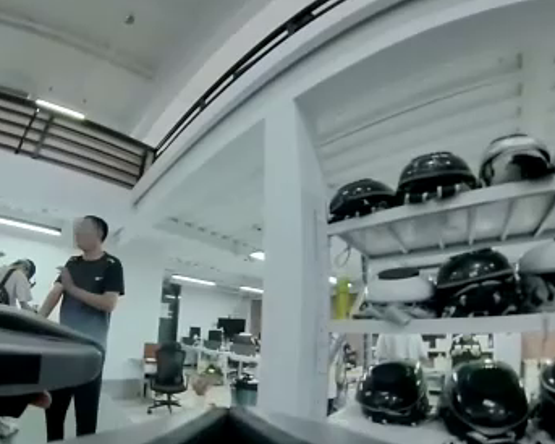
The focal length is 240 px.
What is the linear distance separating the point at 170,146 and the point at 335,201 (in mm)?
1794

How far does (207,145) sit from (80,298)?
1.450m

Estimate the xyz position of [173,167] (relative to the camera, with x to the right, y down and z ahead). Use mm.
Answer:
(-974, -557, 2260)

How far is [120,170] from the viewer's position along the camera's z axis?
2.932 metres

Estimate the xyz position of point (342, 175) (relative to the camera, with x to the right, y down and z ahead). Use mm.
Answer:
(653, -473, 2540)

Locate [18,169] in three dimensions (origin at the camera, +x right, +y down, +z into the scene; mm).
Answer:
(-2908, -827, 1955)

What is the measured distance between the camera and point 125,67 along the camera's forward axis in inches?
159.52

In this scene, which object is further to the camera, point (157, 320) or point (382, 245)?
point (157, 320)

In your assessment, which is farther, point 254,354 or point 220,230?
point 254,354

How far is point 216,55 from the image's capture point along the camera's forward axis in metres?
3.417

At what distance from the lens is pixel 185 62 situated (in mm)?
3847

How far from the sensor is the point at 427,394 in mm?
862

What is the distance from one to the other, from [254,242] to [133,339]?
2698mm

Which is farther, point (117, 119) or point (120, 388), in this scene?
point (117, 119)

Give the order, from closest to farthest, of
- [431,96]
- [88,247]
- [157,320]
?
1. [88,247]
2. [431,96]
3. [157,320]

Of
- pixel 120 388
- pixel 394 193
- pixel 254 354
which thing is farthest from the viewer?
pixel 254 354

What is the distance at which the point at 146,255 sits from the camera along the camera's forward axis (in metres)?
3.959

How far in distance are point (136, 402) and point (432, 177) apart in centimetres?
438.6

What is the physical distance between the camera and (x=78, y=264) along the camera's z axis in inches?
50.10

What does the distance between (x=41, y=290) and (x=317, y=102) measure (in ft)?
13.270

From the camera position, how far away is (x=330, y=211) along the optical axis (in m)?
1.118

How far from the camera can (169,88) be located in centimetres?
415.2

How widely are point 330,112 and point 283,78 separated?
0.359m
